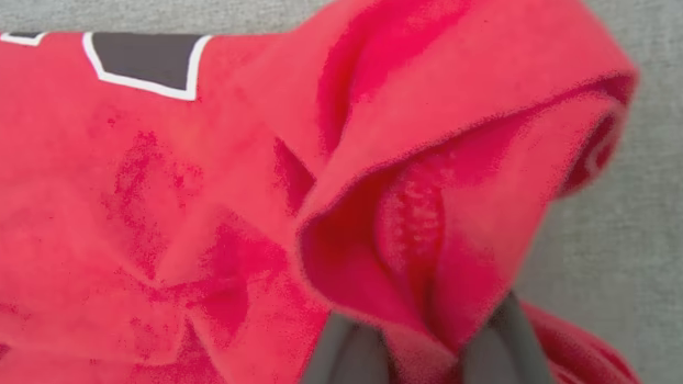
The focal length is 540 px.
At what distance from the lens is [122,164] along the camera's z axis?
178 millimetres

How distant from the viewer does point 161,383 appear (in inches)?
6.96

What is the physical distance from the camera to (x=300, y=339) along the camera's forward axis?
150mm

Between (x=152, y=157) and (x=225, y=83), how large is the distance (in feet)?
0.113

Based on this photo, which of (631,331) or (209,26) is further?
(209,26)

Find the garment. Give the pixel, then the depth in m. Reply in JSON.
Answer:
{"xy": [48, 225], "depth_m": 0.183}

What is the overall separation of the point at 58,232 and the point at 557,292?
0.500 ft

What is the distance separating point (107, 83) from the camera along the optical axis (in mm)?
179

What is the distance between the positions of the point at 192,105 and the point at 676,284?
0.144m

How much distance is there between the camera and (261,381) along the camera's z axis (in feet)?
0.503

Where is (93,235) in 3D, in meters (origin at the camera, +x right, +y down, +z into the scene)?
(-0.075, 0.013, 0.176)

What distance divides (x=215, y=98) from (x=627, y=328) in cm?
13.1

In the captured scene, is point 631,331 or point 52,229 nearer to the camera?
point 631,331

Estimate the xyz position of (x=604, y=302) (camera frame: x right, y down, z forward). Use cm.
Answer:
(6.9, 2.9, 13.4)

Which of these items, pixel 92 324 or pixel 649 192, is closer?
pixel 649 192

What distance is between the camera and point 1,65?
7.67 inches

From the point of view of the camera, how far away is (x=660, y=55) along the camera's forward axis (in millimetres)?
129

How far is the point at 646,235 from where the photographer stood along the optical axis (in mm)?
130
